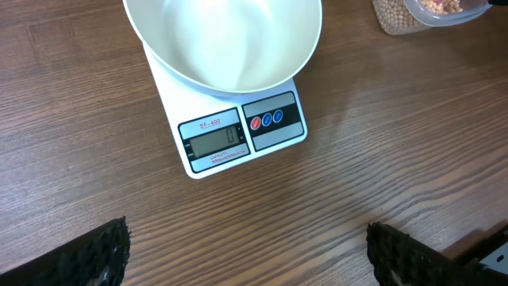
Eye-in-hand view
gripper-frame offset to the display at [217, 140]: Left: 0.040 m / down: 0.049 m / forward: 0.184 m
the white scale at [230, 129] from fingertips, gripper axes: Left: 0.027 m / down: 0.040 m / forward: 0.193 m
